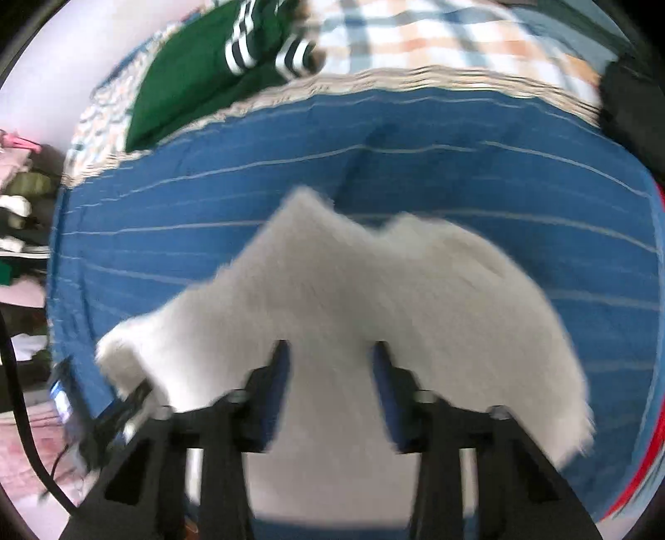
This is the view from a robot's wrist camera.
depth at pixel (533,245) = 20 centimeters
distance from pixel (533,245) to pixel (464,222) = 8 centimeters
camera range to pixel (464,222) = 22 centimeters
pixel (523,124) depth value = 20 centimeters
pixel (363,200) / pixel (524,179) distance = 18 centimeters
